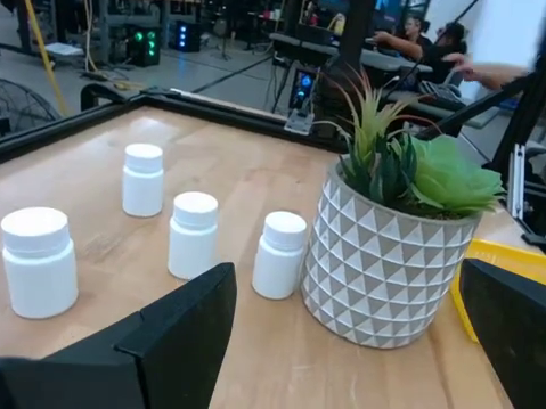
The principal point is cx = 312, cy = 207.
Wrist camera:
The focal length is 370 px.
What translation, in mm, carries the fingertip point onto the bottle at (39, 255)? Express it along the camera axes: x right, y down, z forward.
[-187, 12, 127]

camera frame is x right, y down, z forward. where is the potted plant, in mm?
[68, -8, 260]

